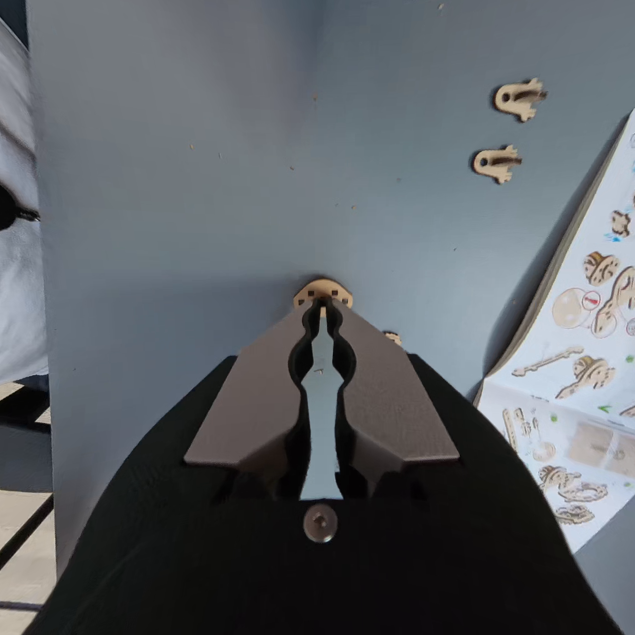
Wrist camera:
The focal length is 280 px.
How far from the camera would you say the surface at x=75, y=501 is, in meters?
roughly 0.199 meters
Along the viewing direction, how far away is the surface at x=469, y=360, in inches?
roughly 6.8 inches
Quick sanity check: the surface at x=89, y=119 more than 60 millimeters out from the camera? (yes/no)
yes
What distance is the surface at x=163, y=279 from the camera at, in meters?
roughly 0.159 meters
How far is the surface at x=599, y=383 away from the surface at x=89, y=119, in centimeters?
roughly 30.7 centimeters
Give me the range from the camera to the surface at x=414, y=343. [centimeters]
roughly 17.0 centimeters
